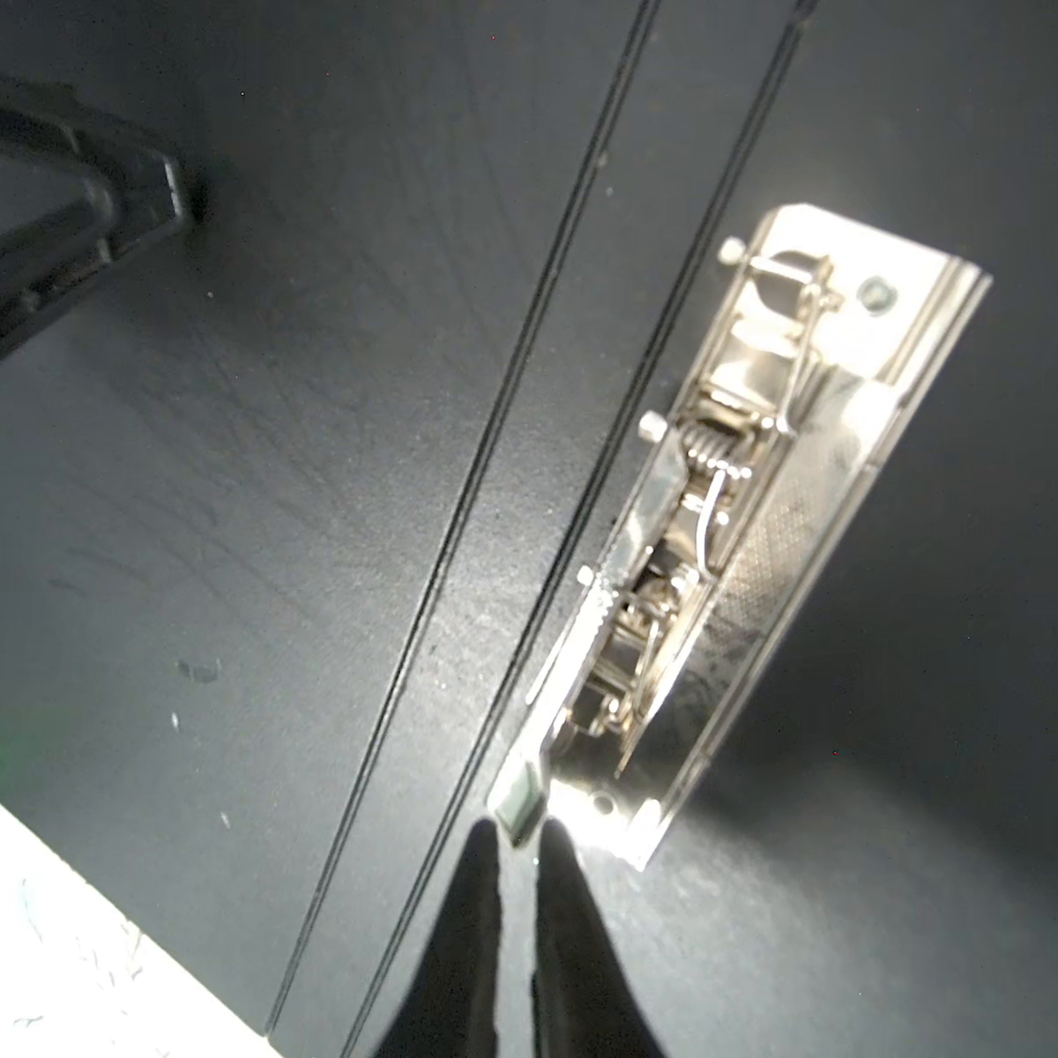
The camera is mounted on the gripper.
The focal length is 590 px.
* **the metal clip width (real):** 3.1cm
* **longest extent of the metal clip:** 10.0cm
